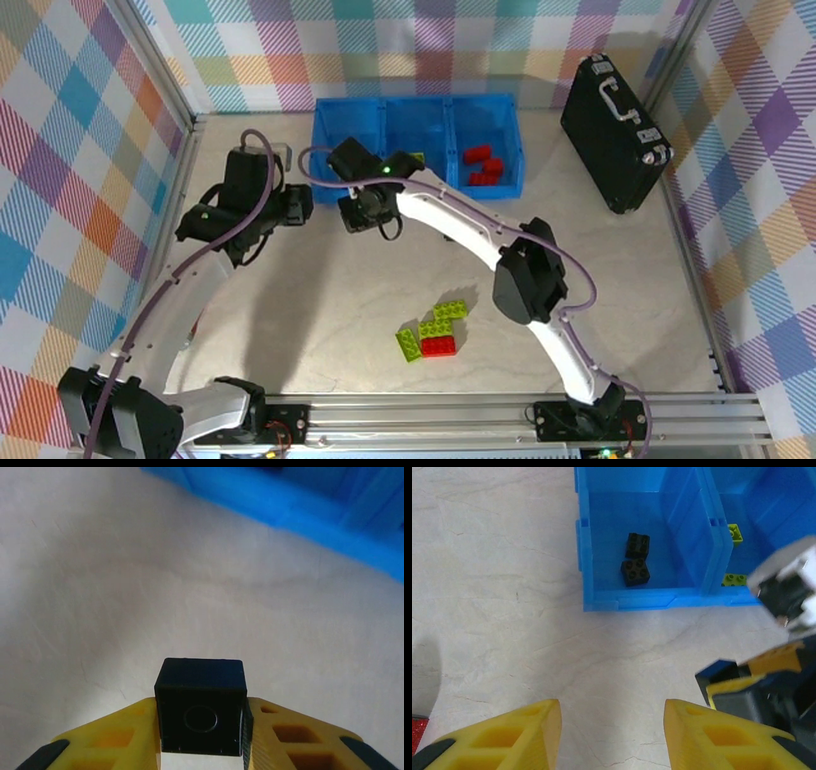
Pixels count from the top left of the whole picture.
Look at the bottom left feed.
How much is the width of the black brick at pixel [199, 685]?
~2.9 cm
